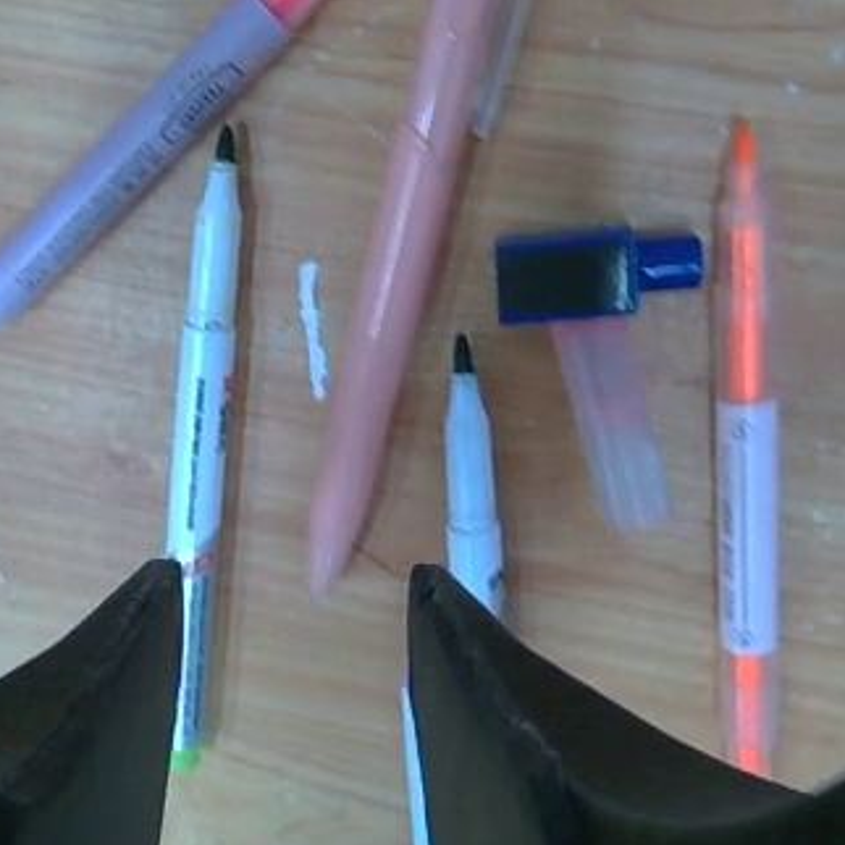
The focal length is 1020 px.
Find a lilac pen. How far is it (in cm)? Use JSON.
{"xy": [261, 22], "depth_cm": 16.2}
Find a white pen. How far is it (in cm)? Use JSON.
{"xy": [213, 287], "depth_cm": 18.1}
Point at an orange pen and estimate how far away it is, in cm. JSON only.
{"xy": [749, 423], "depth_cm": 17.1}
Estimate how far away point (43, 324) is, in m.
0.199
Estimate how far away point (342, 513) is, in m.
0.196
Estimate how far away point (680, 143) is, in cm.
16.5
